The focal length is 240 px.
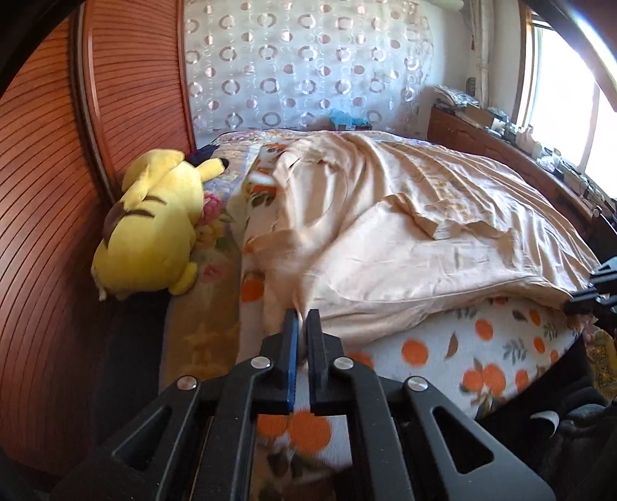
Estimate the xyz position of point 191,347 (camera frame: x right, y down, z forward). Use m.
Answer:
(-0.196, 0.158, 0.370)

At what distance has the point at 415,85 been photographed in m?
1.54

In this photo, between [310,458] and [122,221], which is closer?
[310,458]

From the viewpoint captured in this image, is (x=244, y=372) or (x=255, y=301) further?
(x=255, y=301)

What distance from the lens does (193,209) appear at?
503 mm

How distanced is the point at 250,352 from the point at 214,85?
6.812 ft

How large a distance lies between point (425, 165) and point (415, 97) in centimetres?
202.9

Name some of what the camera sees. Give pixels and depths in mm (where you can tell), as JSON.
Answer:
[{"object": "yellow plush toy", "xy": [154, 227], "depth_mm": 360}, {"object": "beige T-shirt", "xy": [417, 239], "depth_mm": 196}, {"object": "wooden slatted wardrobe", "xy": [46, 193]}, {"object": "cluttered wooden sill", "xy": [500, 138]}, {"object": "orange-print blanket", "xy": [463, 347], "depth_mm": 130}]

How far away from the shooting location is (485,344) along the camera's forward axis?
0.424ft

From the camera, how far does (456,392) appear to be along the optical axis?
0.355 feet

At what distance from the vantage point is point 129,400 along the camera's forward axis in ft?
0.91

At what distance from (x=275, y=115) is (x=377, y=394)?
6.845ft

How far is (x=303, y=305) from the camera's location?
0.13m

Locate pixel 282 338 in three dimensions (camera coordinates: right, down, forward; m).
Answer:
(-0.008, 0.033, 0.095)

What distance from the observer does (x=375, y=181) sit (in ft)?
0.90

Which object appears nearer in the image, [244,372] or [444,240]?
[244,372]

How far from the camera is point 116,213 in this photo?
33.3 cm

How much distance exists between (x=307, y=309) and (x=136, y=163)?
0.55m
